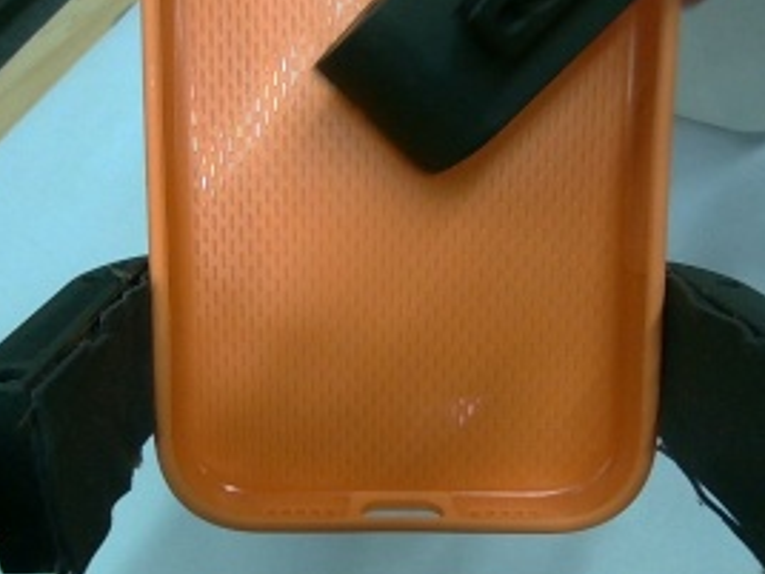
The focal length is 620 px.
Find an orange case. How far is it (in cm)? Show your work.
Pixel: (406, 312)
Endpoints: (152, 231), (663, 231)
Span in pixels = 663 - 152 = 511 px
Real span ≈ 7.0 cm
Distance = focal length * real span / span in pixels = 620 * 7.0 / 511 = 8.5 cm
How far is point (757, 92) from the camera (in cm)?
21.7
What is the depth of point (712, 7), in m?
0.20
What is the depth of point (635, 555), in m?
0.18
